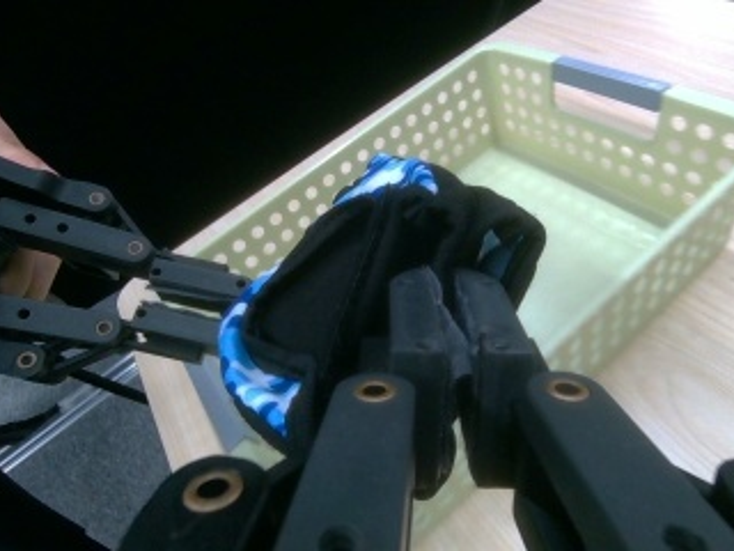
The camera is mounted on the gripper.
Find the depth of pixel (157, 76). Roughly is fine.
69 cm.
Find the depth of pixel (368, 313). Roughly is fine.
9 cm.
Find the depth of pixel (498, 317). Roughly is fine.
8 cm.
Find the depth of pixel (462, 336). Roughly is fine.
8 cm.
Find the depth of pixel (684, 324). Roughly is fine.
26 cm.
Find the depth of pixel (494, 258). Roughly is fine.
10 cm.
